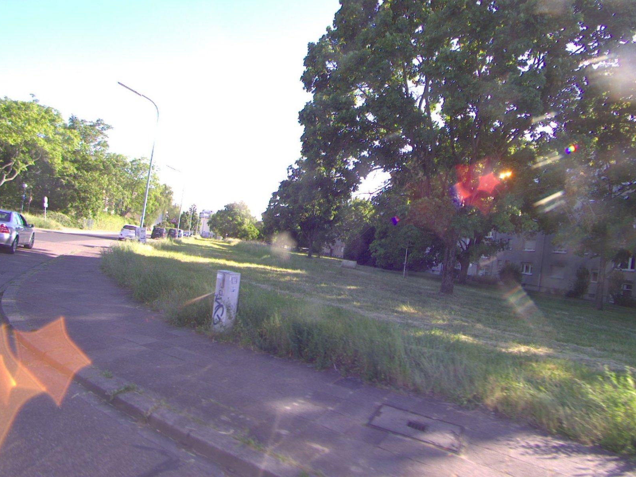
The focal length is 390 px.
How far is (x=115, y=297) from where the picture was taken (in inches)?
312

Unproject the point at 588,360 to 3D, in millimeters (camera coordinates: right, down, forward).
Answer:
(4572, 1982, 6453)

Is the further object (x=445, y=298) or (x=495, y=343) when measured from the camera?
(x=445, y=298)

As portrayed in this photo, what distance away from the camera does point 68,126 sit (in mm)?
47944

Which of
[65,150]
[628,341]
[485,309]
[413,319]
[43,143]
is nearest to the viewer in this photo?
[413,319]

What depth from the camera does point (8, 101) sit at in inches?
1787

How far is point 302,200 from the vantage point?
16.1 m

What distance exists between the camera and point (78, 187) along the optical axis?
44.3 meters

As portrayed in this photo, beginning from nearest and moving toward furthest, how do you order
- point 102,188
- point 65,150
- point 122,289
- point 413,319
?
point 413,319, point 122,289, point 65,150, point 102,188

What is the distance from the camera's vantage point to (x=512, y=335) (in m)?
8.33

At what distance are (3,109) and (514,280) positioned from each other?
52.9 m

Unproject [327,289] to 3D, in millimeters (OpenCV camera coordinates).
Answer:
(319, 1614, 12760)

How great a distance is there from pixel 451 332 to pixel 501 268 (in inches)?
1843

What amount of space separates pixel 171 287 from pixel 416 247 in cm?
3020

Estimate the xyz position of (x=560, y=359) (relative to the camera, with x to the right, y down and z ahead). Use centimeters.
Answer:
(388, 187, 612)

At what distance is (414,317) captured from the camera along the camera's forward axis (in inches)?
337

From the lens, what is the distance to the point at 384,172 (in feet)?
67.9

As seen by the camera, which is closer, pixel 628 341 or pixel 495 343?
pixel 495 343

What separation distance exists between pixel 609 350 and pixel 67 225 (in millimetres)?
53624

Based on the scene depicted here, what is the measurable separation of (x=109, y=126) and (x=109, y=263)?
4649 cm

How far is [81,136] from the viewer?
48.8m

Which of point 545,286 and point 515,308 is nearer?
point 515,308

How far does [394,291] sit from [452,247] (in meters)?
4.29
